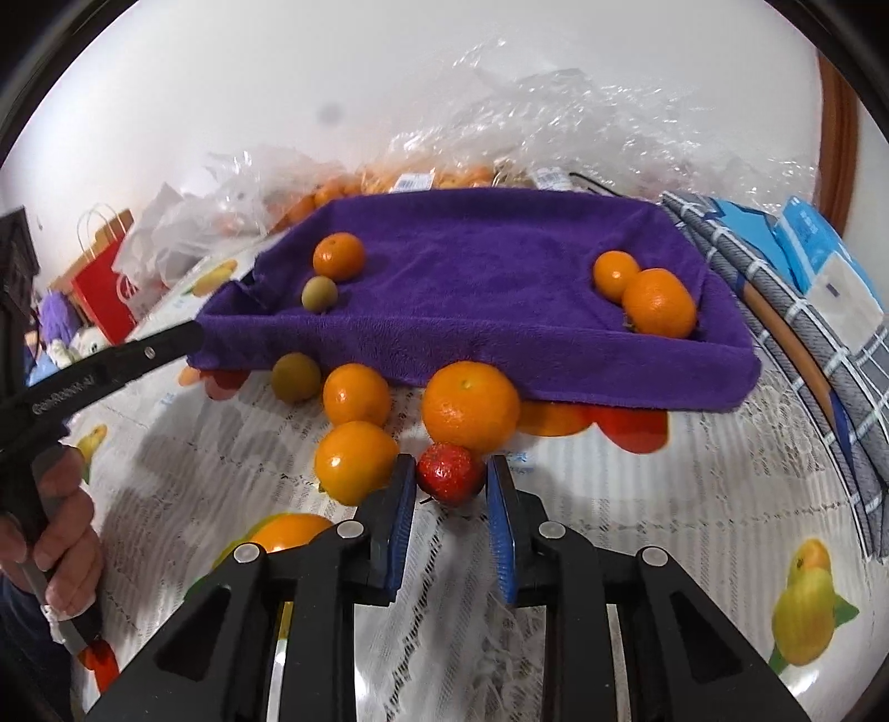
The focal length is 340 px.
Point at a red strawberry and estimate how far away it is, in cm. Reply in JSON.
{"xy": [449, 472], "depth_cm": 11.1}
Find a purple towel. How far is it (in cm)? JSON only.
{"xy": [500, 328], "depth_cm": 14.1}
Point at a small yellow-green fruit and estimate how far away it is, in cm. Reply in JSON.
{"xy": [318, 293], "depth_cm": 21.4}
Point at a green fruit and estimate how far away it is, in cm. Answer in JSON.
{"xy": [295, 376], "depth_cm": 16.5}
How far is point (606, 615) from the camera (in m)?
0.049
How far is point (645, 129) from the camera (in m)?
0.289
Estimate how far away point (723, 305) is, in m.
0.146
